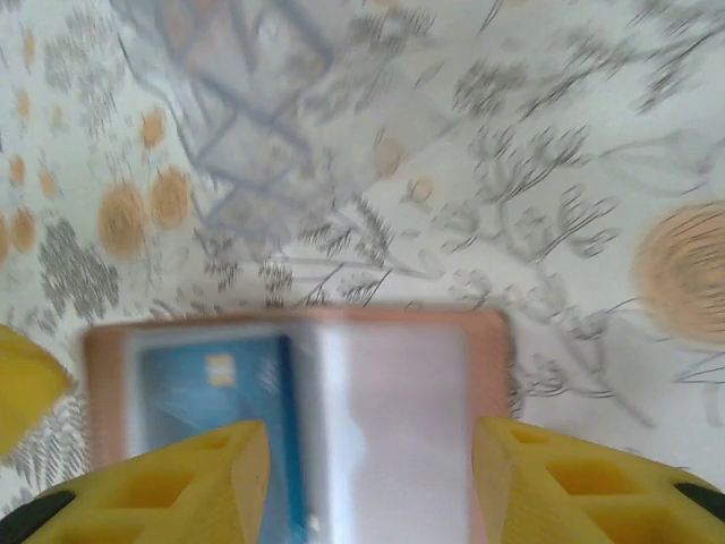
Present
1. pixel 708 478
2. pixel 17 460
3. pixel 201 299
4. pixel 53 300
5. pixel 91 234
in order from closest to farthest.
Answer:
pixel 708 478 → pixel 201 299 → pixel 91 234 → pixel 53 300 → pixel 17 460

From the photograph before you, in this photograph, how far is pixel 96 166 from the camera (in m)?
0.248

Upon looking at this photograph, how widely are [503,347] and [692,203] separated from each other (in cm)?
6.7

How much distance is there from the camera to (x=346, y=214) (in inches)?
6.74

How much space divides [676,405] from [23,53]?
0.388 metres

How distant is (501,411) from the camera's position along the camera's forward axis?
5.75 inches

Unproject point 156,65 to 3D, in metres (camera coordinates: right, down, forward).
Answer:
(-0.105, -0.104, 0.220)

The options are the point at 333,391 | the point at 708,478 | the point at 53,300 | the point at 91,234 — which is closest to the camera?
the point at 708,478

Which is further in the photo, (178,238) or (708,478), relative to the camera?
(178,238)

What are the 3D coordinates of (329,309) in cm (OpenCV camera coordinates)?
(-1.5, 1.5, 17.7)

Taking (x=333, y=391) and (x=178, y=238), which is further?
(x=178, y=238)

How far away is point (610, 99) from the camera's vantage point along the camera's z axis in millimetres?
127

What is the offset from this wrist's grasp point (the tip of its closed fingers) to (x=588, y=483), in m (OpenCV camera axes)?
(0.035, -0.001, -0.021)

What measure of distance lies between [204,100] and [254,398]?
0.453 ft

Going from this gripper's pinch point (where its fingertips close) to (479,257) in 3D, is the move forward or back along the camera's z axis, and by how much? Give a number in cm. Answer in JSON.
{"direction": "forward", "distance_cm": 5.4}

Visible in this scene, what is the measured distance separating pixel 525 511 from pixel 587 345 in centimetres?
8.0

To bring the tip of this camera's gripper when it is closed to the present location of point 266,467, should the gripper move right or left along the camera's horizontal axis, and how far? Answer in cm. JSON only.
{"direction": "left", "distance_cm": 2.2}

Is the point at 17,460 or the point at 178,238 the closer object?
the point at 178,238

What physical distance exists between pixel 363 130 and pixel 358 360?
0.088 metres

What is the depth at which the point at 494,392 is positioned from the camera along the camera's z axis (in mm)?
147

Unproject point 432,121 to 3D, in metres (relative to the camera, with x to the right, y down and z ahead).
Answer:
(0.023, -0.052, 0.153)

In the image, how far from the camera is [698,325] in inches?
4.70

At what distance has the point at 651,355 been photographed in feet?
0.410

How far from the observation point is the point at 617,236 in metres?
0.128

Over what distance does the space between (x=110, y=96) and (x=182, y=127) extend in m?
0.063

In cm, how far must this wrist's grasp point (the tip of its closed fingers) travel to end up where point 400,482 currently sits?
8.4

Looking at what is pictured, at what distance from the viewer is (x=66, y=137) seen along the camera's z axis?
0.857ft
